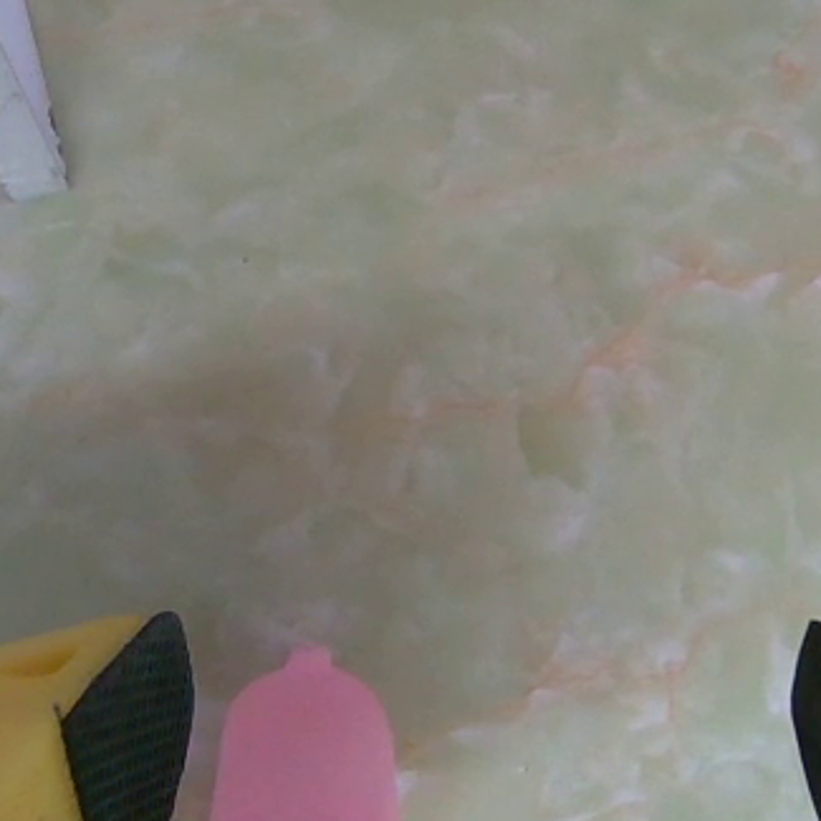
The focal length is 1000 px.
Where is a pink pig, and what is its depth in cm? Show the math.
Pixel: (301, 781)
Endpoints: (218, 773), (397, 773)
Size in pixels = 397 - 218 = 179 px
Real size ~ 2.9 cm
Depth = focal length * real size / size in pixels = 1000 * 2.9 / 179 = 16.2 cm
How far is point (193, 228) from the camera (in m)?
0.214
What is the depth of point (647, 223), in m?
0.233
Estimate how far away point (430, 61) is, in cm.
24.1
